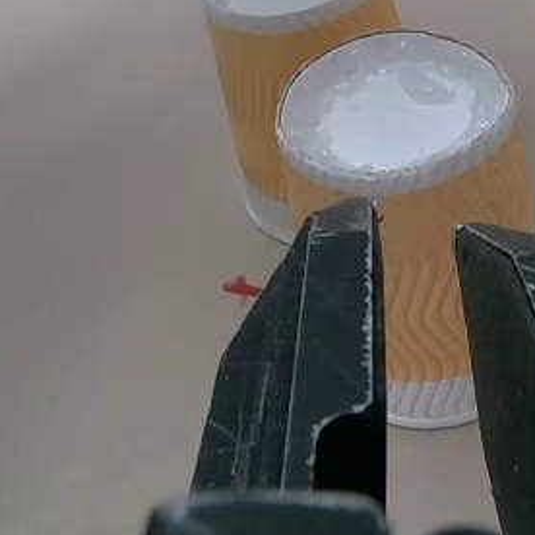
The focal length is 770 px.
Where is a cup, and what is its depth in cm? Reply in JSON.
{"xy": [402, 117], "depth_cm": 16.9}
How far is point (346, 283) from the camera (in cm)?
7.3
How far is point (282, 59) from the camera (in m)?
0.21
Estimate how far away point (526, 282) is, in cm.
7.5
